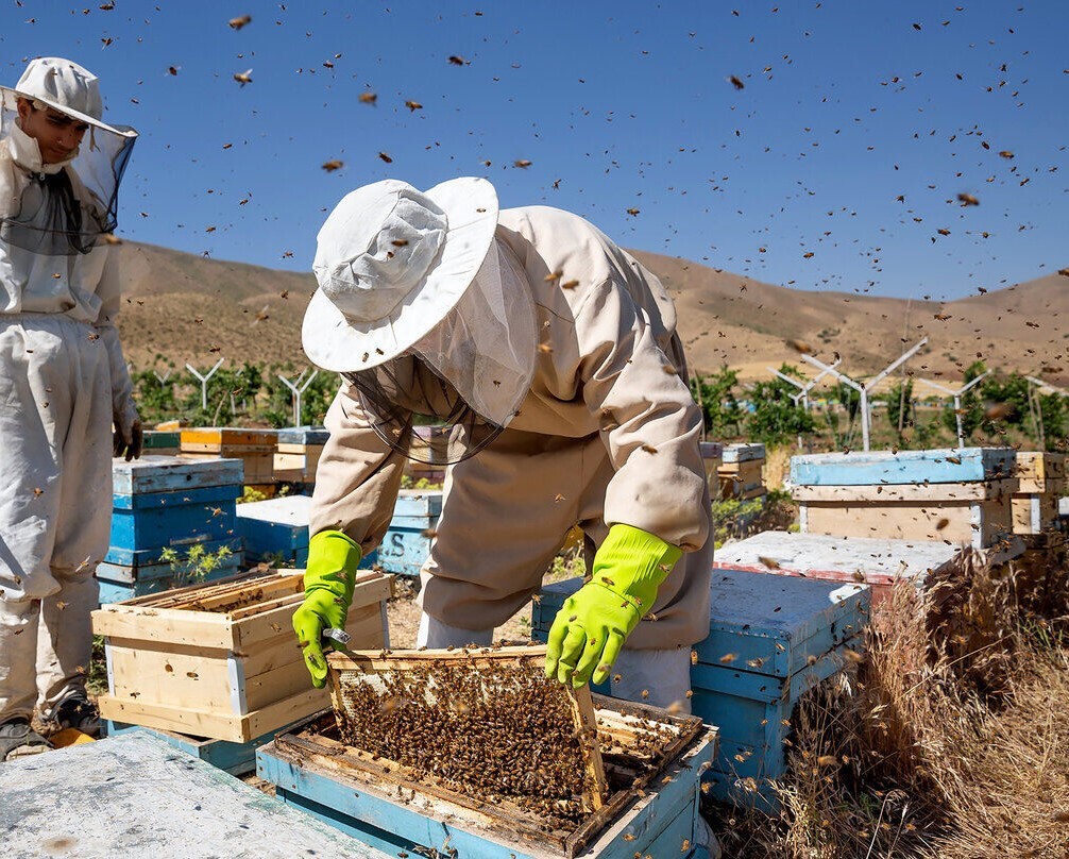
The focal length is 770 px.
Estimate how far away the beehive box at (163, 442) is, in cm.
739.5
